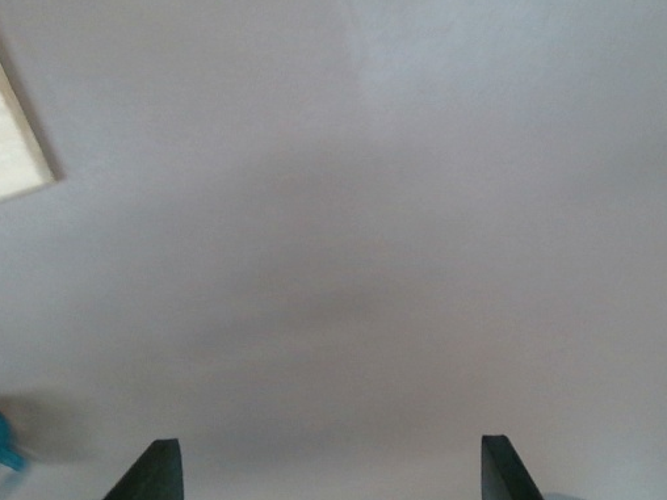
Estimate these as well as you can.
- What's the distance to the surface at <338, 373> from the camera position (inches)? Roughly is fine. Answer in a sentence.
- The surface at <338, 373> lies at roughly 19 in from the camera.
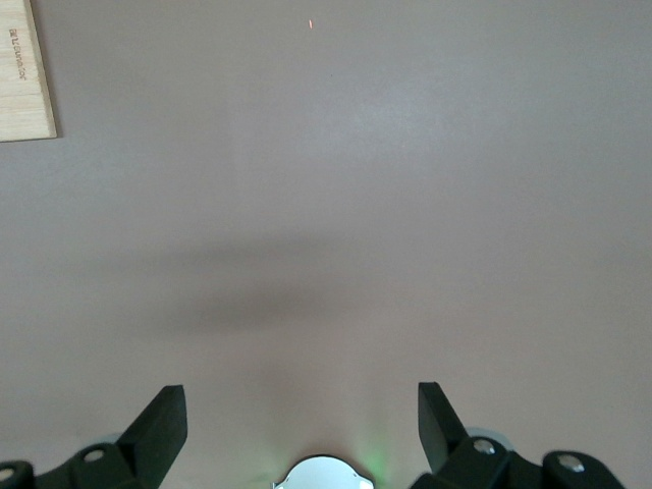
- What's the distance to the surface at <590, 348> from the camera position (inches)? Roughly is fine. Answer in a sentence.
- The surface at <590, 348> lies at roughly 27 in from the camera.
